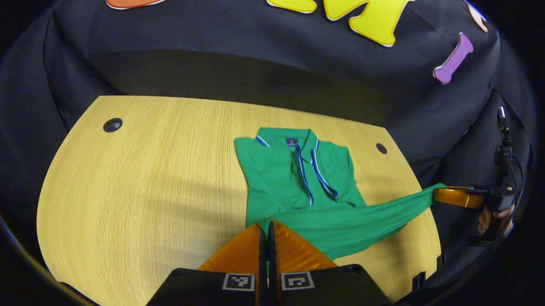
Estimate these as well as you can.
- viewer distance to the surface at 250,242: 10.8 cm
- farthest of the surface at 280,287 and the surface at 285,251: the surface at 285,251
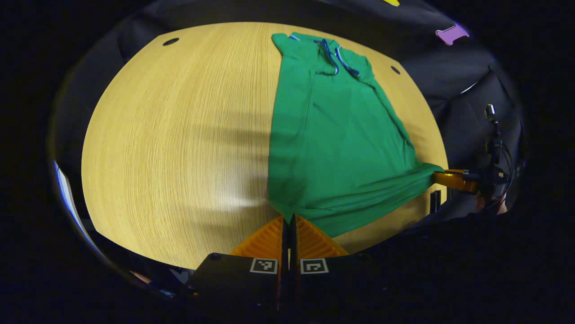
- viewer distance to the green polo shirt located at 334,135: 23.8 cm
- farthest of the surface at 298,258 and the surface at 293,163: the surface at 293,163
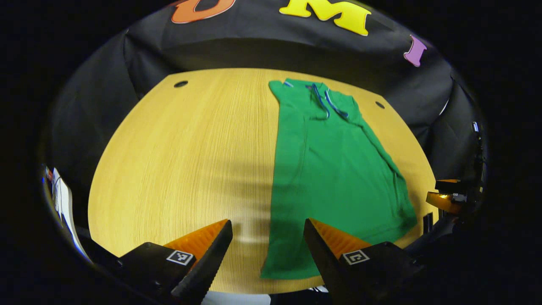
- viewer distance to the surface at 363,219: 15.9 cm
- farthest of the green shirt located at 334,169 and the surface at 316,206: the green shirt located at 334,169
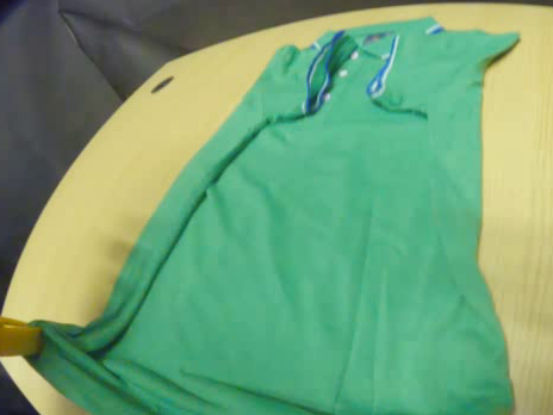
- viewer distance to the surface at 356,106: 35.6 cm
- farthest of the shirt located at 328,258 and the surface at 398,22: the surface at 398,22
